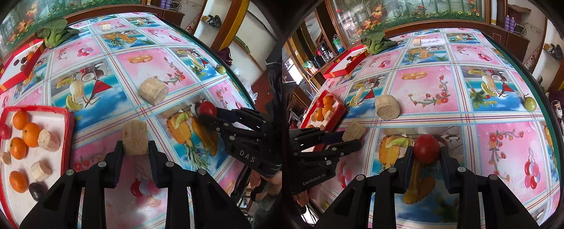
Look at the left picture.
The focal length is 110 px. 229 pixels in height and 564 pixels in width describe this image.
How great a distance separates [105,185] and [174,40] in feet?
1.286

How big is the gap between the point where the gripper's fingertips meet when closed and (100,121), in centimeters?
5.5

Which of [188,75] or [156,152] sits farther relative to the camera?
[188,75]

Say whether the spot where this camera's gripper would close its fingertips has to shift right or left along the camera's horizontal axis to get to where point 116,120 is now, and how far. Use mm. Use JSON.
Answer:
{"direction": "left", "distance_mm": 25}

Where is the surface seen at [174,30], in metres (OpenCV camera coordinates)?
(0.162, -0.356, 0.329)

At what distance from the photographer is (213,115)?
5.17 inches

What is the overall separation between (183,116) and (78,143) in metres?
0.155

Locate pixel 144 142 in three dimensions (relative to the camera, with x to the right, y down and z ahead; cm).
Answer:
(0.9, 2.7, 10.7)

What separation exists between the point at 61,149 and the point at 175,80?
217 mm

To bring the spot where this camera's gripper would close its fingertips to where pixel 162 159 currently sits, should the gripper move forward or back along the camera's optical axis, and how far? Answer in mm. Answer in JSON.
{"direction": "back", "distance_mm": 45}

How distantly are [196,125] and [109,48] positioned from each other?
0.239 metres

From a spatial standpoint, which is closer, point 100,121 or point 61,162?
point 61,162

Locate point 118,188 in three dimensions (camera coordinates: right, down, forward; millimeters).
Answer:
(-20, 86, 105)

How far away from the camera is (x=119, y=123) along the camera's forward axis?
141 mm

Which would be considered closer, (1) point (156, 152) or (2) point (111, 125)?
(1) point (156, 152)

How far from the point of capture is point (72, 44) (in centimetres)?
22.3

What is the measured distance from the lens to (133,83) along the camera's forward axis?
17.2cm

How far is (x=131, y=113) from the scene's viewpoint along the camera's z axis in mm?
149

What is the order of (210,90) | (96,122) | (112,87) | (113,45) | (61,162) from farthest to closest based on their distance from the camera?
(113,45) → (210,90) → (112,87) → (96,122) → (61,162)

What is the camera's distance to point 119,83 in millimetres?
170

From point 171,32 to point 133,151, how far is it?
1.446 feet

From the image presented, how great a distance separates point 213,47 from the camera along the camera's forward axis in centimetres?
79.9

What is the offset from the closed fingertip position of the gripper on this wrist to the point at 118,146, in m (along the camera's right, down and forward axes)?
(-0.017, -0.004, -0.026)

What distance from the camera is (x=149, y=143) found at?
0.110 meters

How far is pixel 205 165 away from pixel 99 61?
26.0 centimetres

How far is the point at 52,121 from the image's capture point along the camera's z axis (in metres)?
0.128

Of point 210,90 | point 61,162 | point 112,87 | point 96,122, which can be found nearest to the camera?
point 61,162
